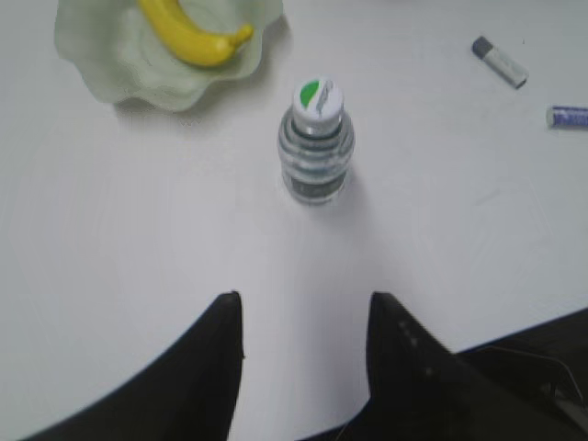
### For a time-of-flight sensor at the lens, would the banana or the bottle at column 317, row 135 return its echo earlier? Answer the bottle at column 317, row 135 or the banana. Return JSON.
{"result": "the bottle"}

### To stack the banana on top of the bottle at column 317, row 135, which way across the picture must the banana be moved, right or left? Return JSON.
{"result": "right"}

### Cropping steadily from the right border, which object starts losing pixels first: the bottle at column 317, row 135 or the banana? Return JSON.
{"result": "the bottle"}

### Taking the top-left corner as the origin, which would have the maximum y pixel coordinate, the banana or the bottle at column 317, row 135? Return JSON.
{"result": "the bottle"}

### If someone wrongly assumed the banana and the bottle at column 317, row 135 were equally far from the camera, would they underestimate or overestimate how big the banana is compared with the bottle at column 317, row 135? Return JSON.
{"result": "underestimate"}

